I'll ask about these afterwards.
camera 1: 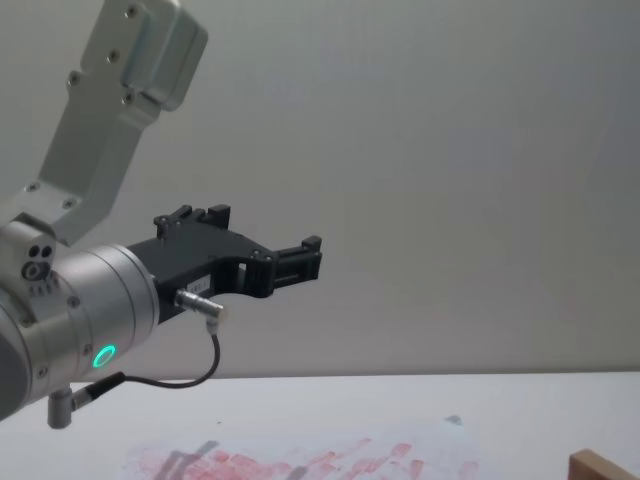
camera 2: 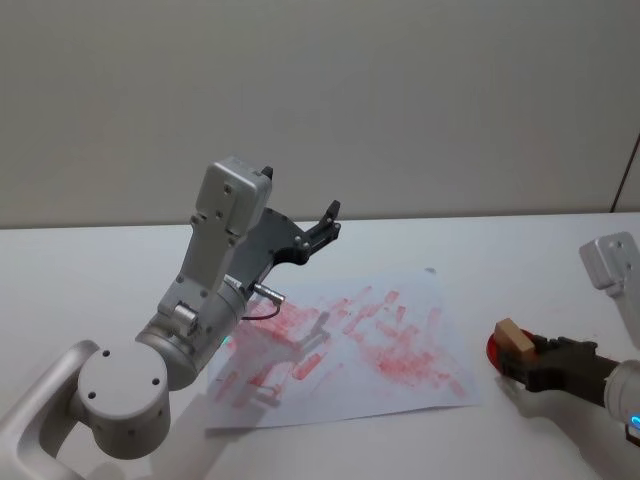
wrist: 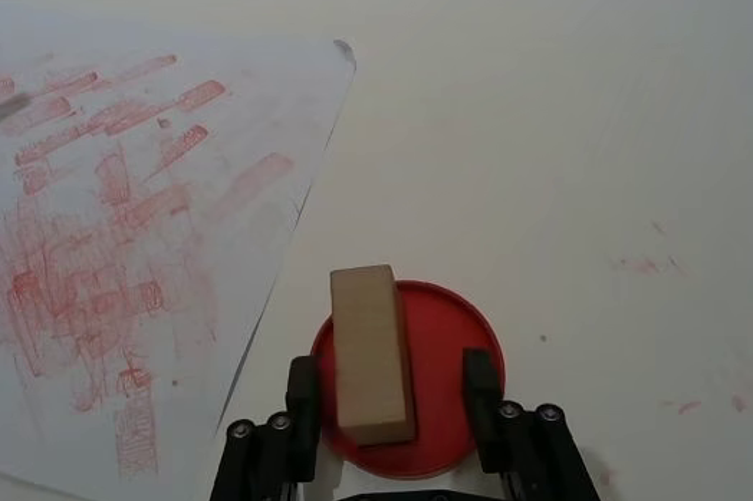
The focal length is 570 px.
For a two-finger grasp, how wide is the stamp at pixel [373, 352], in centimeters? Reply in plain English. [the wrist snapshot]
Roughly 1.9 centimeters.

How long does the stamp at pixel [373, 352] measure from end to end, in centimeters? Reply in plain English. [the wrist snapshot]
My estimate is 4.9 centimeters.

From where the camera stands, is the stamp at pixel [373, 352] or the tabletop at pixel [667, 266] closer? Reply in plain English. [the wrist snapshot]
The stamp is closer to the camera.

